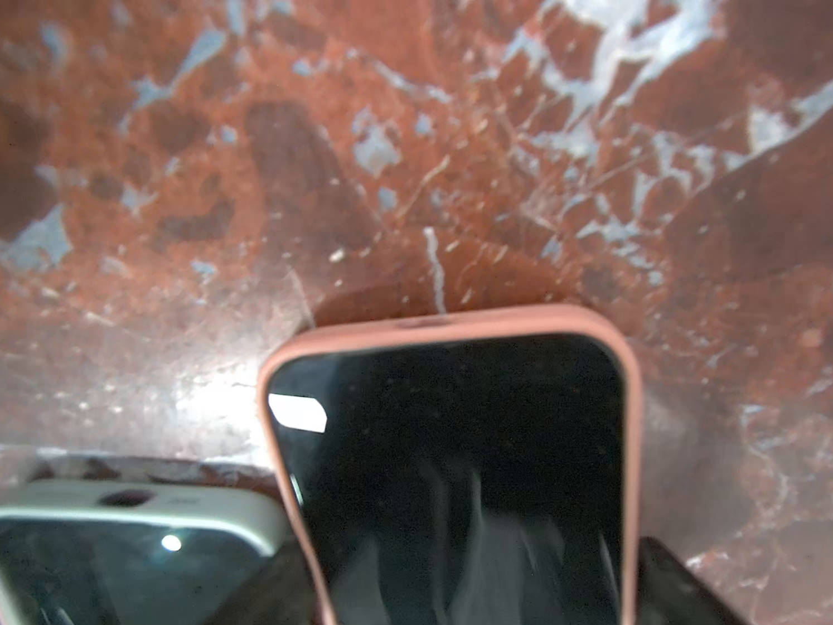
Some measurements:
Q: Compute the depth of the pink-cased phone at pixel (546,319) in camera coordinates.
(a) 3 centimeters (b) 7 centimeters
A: b
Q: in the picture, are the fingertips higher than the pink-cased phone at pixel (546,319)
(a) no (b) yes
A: a
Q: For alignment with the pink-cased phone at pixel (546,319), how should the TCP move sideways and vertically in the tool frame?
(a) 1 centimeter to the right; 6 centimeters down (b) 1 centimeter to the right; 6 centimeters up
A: b
